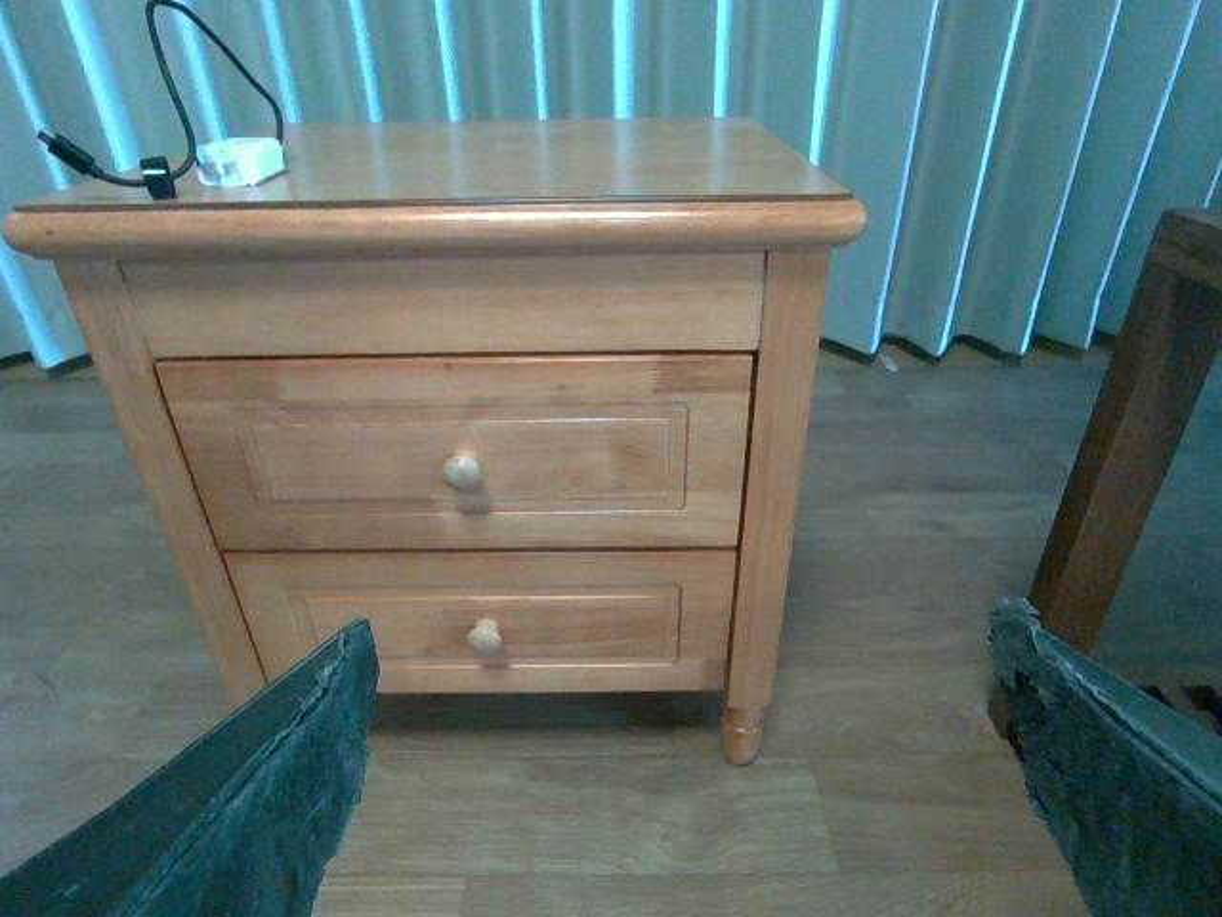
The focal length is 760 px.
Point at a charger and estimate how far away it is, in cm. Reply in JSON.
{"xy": [239, 161], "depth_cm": 45.0}
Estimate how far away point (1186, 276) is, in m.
0.47
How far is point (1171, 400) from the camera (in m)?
0.53
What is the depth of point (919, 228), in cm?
135.0
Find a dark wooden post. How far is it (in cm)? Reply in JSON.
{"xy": [1127, 440], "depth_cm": 54.2}
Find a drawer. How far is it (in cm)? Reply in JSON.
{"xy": [575, 461], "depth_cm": 50.1}
